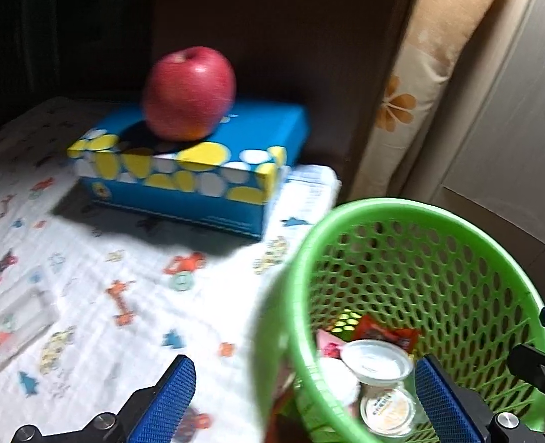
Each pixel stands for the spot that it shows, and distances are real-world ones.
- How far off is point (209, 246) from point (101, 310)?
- 12.0 centimetres
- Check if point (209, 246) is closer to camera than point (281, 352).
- nope
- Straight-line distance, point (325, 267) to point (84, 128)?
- 49.5 centimetres
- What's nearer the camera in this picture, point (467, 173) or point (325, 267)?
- point (325, 267)
